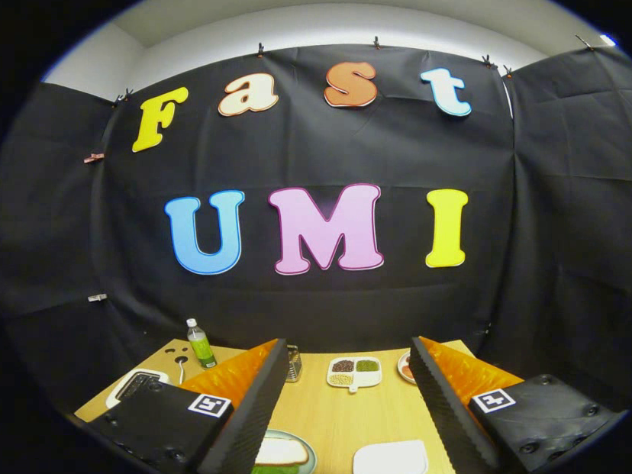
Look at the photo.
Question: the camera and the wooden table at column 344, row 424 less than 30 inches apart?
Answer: yes

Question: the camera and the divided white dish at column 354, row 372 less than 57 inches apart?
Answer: yes

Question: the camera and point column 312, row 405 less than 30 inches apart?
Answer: yes

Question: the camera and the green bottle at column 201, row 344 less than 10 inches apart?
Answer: no

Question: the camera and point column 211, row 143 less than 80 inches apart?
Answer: yes

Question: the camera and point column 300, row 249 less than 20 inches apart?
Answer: no

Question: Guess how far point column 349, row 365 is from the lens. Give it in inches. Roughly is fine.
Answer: about 26 inches

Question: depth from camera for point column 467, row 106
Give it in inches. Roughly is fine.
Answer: about 29 inches

